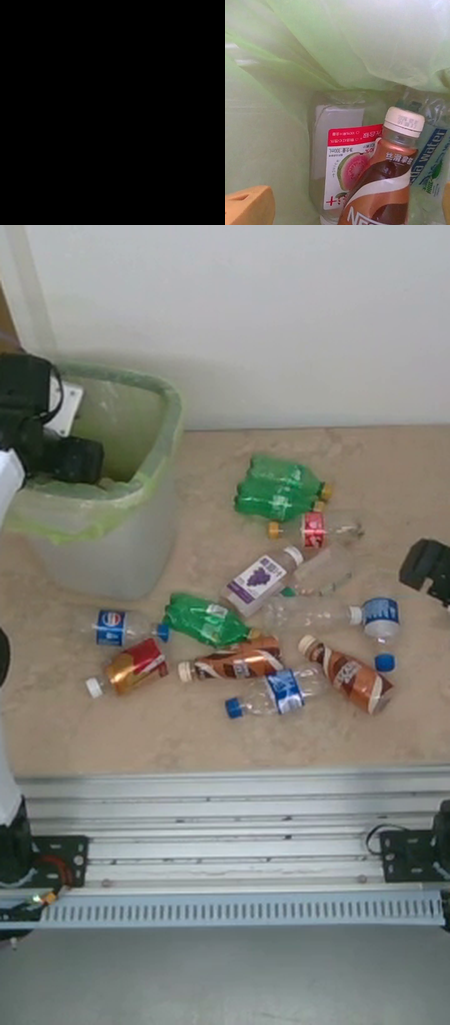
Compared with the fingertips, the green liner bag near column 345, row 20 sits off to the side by 0.6cm left.
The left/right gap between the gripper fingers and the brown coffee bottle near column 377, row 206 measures 1.7cm right.
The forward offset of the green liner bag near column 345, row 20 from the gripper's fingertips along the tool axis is 7.4cm.
